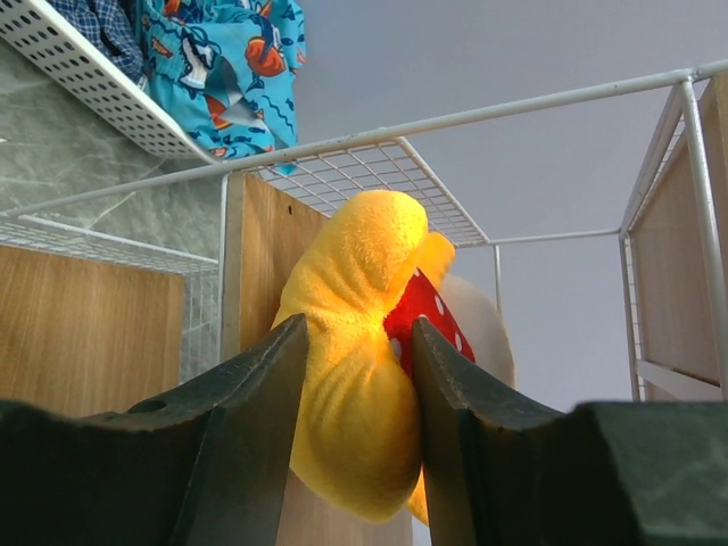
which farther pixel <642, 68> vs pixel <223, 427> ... Pixel <642, 68>.
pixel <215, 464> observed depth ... 6.8 cm.
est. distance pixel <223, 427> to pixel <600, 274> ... 53.8 cm.
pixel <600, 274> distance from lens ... 52.3 cm.
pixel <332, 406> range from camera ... 12.2 cm.
